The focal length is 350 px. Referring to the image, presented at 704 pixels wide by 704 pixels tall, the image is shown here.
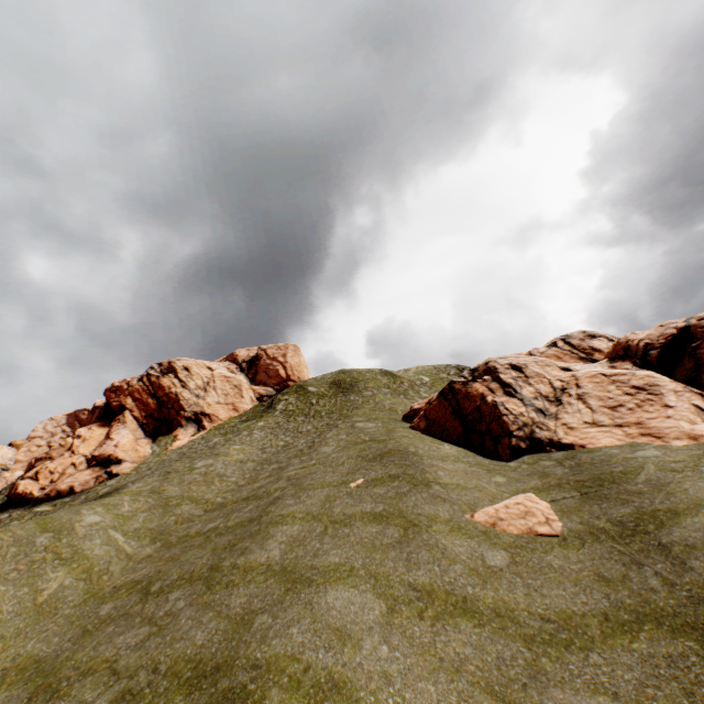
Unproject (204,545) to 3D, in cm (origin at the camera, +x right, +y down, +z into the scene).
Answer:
(-631, 824, 1502)

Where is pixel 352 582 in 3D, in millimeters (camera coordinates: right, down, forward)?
(16, 6532, 9977)

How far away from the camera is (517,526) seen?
1196 cm

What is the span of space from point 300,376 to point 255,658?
144 ft

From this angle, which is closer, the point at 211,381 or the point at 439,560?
the point at 439,560

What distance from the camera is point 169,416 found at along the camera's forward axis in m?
42.4

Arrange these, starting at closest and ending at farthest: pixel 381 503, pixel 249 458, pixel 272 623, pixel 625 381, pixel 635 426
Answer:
pixel 272 623
pixel 381 503
pixel 635 426
pixel 625 381
pixel 249 458

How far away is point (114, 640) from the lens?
10.3m

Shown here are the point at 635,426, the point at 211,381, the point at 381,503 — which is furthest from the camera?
the point at 211,381

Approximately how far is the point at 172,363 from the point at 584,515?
47.0m

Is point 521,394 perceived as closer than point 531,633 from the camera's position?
No

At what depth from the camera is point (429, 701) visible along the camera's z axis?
676 centimetres

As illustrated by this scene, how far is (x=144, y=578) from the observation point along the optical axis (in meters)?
13.8

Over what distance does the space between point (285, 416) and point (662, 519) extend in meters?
32.4

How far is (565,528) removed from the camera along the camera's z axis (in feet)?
37.6

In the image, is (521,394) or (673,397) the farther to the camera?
(521,394)

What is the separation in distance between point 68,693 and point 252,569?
4.94m

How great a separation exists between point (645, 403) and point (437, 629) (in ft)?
53.1

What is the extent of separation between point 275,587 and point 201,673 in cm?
266

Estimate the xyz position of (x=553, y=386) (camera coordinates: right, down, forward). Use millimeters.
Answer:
(12553, 2155, 21891)

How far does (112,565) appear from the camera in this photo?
15.2 metres

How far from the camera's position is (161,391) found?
43.5 meters

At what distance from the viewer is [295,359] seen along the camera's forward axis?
52.4 m
